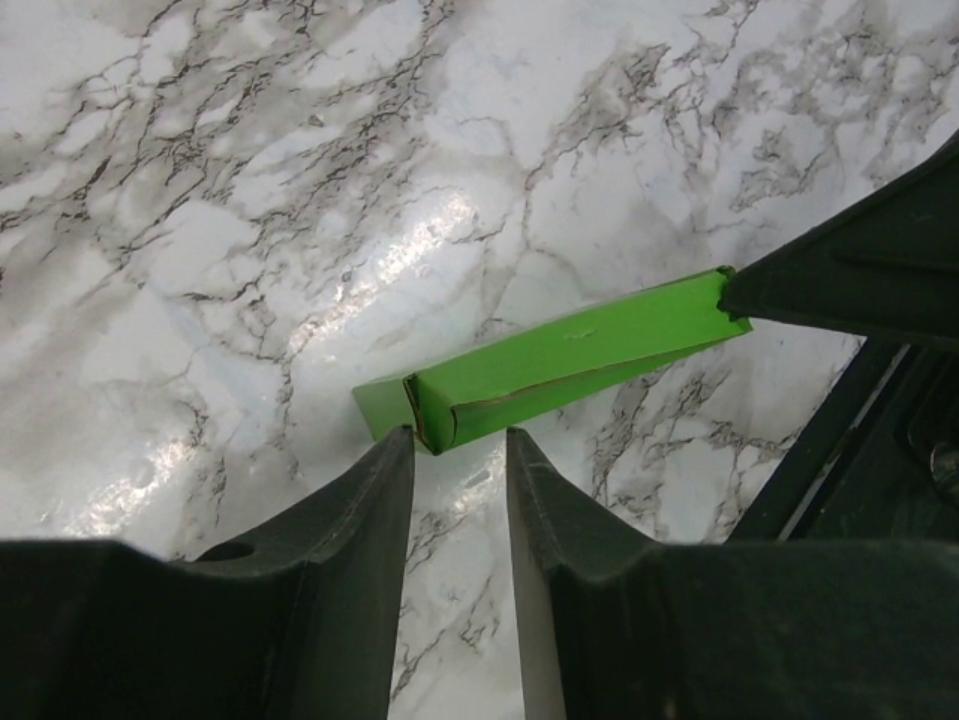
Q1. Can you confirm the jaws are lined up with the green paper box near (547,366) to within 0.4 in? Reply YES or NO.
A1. NO

